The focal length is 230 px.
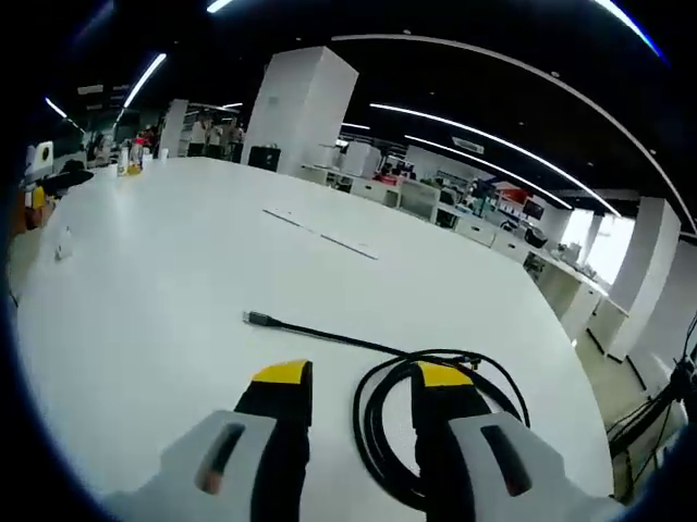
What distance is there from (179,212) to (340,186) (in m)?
3.206

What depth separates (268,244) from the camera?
0.349 meters

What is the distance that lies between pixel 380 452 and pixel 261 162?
322.9cm

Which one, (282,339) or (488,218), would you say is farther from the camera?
(488,218)

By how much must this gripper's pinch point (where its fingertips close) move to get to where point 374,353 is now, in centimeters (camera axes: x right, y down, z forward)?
(0.0, 2.8, 7.7)

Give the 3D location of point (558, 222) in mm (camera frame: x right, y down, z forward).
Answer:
(5167, -1129, 4338)

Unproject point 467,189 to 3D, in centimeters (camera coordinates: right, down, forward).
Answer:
(259.1, -184.9, 500.3)

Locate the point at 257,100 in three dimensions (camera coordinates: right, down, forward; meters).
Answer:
(-1.642, -2.598, 2.656)

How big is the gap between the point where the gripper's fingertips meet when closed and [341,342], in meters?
0.088

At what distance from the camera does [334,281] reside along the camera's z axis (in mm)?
307

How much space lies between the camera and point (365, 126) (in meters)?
4.893

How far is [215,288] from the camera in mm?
214

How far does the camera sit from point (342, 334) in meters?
0.217

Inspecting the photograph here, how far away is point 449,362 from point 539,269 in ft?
10.170

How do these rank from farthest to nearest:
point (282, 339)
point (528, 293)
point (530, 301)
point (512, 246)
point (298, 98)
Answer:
point (298, 98) > point (512, 246) > point (528, 293) > point (530, 301) > point (282, 339)

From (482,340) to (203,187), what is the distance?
2.684 ft

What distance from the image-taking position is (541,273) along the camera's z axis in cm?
231.8

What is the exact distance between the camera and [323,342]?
20.1 centimetres

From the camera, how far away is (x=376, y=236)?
54.9cm

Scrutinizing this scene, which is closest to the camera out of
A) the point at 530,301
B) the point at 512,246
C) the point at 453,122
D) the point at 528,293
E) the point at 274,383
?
the point at 274,383

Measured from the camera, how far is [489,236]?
2012 mm

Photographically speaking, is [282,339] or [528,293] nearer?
[282,339]

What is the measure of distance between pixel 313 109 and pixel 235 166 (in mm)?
2217

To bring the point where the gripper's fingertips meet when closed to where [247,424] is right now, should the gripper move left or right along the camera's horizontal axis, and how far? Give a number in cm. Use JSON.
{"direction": "left", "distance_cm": 4.8}

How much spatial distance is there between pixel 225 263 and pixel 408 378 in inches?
10.01

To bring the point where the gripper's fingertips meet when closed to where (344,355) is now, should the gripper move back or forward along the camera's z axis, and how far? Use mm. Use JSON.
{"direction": "forward", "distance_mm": 66}

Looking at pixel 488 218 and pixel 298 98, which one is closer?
pixel 298 98
